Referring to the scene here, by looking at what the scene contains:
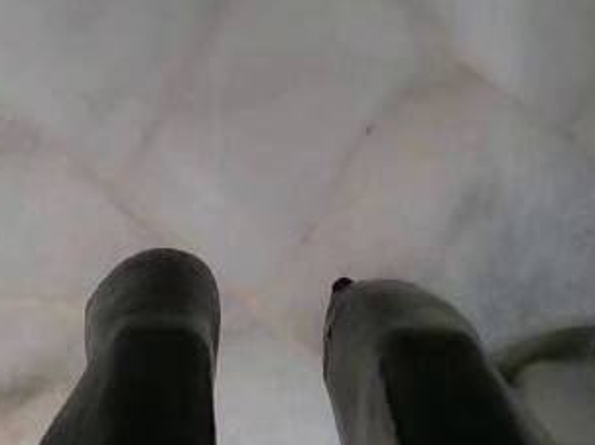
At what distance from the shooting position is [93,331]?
8.4 cm

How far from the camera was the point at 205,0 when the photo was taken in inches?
24.95

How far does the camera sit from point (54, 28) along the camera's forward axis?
62.7 centimetres

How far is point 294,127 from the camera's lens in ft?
2.091

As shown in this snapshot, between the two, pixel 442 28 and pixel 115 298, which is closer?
pixel 115 298

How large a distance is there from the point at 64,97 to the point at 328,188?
225 mm

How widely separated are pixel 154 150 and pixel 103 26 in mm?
109

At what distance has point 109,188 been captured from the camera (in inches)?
24.82

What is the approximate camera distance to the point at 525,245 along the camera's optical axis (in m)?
0.643

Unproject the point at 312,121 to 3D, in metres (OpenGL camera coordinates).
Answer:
(0.011, 0.081, -0.638)

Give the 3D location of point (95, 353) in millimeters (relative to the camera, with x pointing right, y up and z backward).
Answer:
(-20, -13, -76)

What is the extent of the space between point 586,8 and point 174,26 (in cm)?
32.2

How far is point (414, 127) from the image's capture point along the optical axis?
64.0cm

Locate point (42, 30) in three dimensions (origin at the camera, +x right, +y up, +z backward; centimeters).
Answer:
(-20.7, 15.7, -62.6)

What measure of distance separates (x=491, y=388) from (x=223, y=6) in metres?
0.597

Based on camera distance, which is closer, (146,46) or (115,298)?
(115,298)

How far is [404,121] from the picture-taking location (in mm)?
640

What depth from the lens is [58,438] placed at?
69 mm

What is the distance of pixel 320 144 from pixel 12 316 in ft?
0.934

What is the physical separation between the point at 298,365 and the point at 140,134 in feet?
0.732
